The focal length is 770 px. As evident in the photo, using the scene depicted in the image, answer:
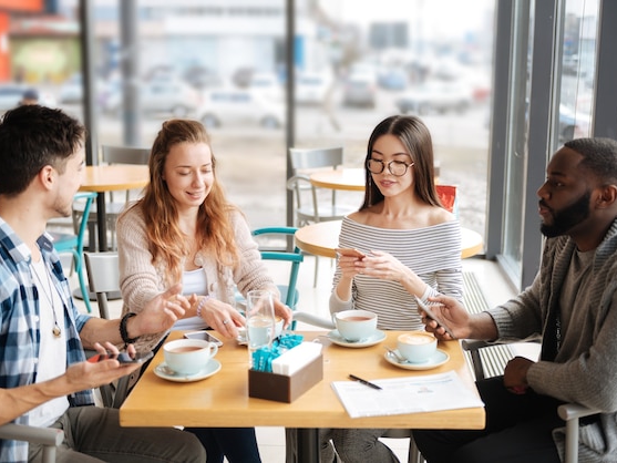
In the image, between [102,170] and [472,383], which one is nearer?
[472,383]

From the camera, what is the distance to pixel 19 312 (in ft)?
5.84

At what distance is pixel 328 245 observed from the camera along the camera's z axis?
11.2 ft

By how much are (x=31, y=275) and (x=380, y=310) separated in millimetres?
1206

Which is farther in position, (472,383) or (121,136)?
(121,136)

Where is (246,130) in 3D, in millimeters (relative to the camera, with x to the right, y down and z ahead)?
(-533, -871, 6636)

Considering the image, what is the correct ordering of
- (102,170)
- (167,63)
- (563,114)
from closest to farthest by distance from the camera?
1. (563,114)
2. (102,170)
3. (167,63)

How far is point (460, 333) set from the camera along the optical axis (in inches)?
85.8

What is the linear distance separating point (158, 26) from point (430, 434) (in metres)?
5.31

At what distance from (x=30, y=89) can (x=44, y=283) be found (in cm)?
532

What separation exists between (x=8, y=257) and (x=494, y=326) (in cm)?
133

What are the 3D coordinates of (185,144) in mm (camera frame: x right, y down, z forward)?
(-401, -284, 2523)

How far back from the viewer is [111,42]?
6653 mm

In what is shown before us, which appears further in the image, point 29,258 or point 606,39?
point 606,39

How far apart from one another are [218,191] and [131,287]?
0.46 m

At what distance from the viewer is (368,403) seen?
166 cm

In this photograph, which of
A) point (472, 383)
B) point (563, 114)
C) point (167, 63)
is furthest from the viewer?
point (167, 63)

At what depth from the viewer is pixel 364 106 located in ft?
21.2

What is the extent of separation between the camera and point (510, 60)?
595 centimetres

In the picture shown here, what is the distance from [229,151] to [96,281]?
4211 millimetres

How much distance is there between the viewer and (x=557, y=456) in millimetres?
1890

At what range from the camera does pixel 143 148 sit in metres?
5.87

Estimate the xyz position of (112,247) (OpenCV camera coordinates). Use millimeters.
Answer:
(-1609, 132, 6358)
